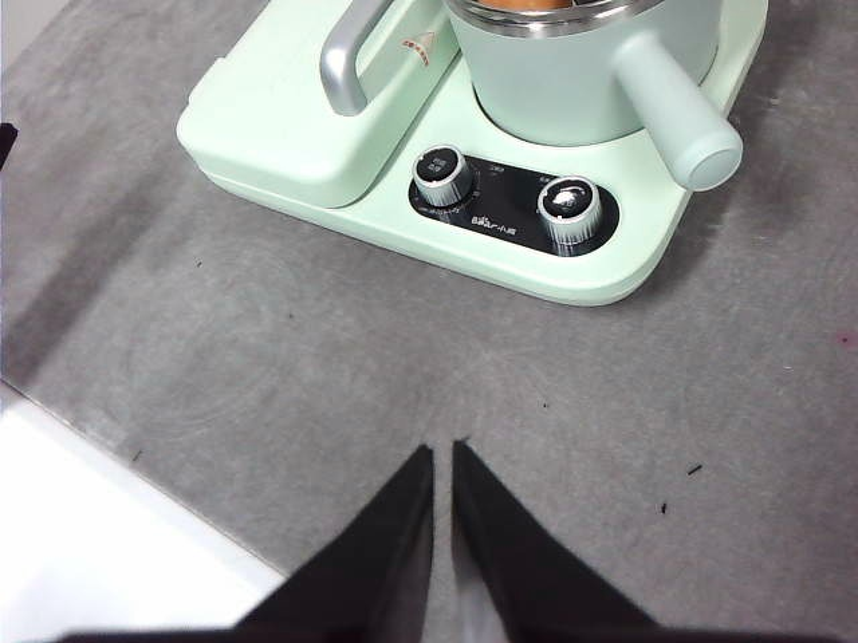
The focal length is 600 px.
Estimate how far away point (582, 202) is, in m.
0.323
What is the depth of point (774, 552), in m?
0.288
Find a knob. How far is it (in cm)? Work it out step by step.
Position in the image: (443, 173)
Endpoints: (429, 149), (456, 203)
Size in pixels = √((456 − 429)² + (203 − 149)²) = 60 px
Actual size ≈ 3.7 cm
Depth = focal length × actual size / size in pixels = 600 × 3.7 / 60 = 37.0 cm
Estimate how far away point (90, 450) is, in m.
0.437
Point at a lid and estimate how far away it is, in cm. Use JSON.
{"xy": [577, 20], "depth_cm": 28.8}
